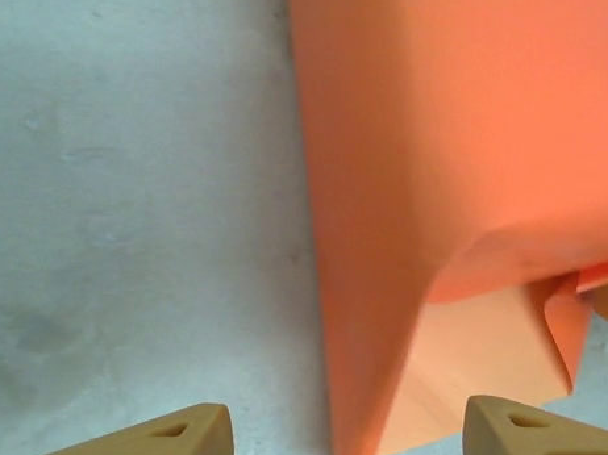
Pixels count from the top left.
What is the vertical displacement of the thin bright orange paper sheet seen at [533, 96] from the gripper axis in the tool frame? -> up: 1.9 in
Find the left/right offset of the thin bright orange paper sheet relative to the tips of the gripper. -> right: 1.7 in
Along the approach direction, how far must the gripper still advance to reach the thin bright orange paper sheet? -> around 2.0 in
